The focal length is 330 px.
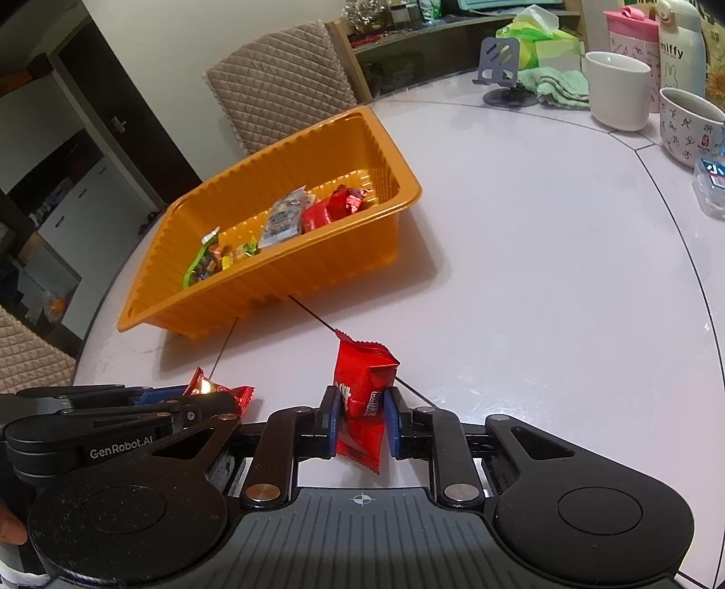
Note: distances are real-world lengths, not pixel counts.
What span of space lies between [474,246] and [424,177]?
0.12 metres

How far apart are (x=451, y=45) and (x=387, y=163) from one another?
1329mm

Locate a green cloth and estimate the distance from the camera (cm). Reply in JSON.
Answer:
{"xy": [551, 84], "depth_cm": 31.6}

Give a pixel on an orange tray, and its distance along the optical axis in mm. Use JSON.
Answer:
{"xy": [150, 313], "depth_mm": 235}

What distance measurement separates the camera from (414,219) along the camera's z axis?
288 millimetres

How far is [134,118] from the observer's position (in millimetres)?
2083

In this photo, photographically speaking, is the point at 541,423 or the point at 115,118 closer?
the point at 541,423

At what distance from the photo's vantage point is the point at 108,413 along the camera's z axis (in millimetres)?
120

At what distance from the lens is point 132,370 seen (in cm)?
31.6

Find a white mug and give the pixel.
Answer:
(619, 89)

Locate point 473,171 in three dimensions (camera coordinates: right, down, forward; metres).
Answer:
(0.110, -0.141, 0.303)

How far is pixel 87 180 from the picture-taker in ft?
6.13

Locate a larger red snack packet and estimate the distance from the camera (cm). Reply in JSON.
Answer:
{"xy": [363, 390], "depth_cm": 14.0}

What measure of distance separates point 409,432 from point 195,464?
0.193 ft

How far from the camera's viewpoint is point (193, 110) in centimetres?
107.2

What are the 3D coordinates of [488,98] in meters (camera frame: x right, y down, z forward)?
(0.183, -0.314, 0.397)

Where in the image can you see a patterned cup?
(689, 127)

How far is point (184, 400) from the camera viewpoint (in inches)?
6.42

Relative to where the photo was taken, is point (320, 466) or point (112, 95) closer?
point (320, 466)

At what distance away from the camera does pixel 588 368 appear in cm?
16.4

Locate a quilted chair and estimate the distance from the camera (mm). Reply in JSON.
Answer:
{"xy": [281, 77], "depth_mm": 895}

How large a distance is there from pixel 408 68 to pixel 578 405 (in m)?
1.42

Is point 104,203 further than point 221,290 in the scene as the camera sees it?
Yes
